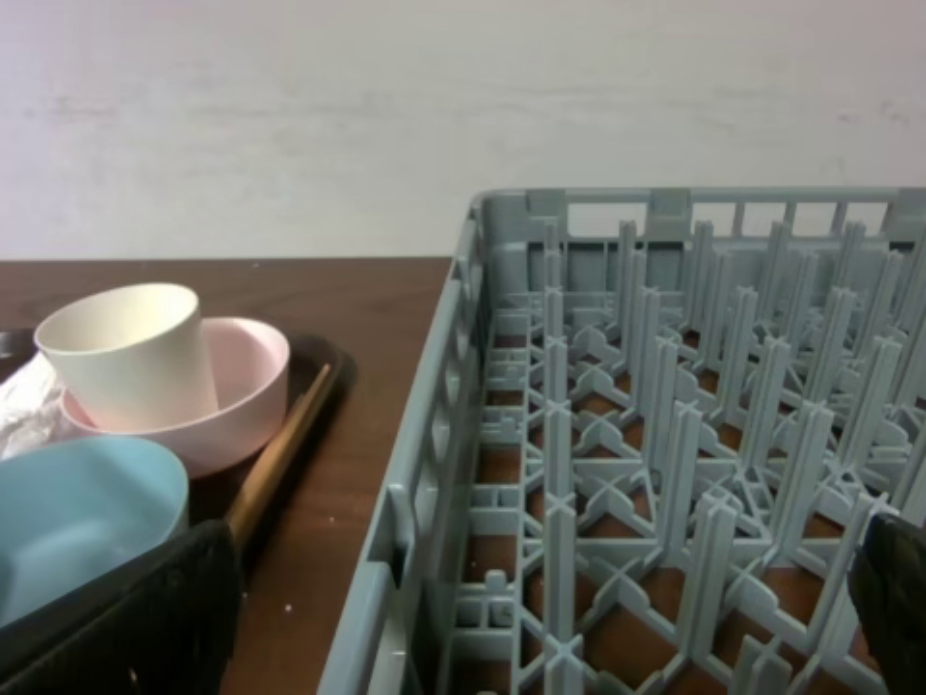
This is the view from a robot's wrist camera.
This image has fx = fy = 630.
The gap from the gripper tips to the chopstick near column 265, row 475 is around 0.273 meters.
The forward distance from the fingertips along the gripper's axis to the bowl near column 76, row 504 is 0.167 meters.
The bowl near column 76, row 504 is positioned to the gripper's left.
